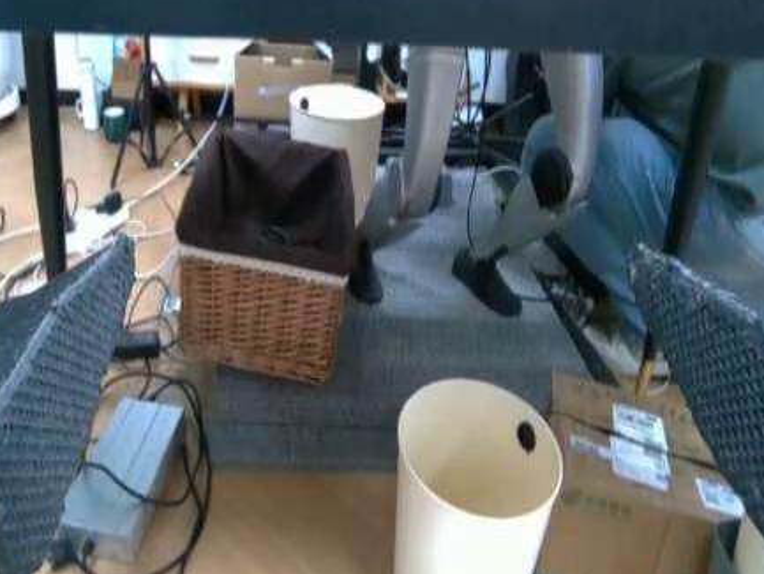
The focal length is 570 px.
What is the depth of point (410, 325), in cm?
128.5
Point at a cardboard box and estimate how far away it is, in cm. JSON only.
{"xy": [634, 500], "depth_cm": 81.7}
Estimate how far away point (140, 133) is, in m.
2.38
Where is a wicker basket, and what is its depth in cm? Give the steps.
Location: (267, 295)
Opposite edges: (183, 303), (337, 332)
Apparent span = √((337 - 183)² + (332 - 303)²) = 157 px
True span ≈ 29.0 cm
Distance from the camera = focal length · true span / apparent span = 570 · 29.0 / 157 = 105.3 cm
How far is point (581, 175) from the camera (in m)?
1.11
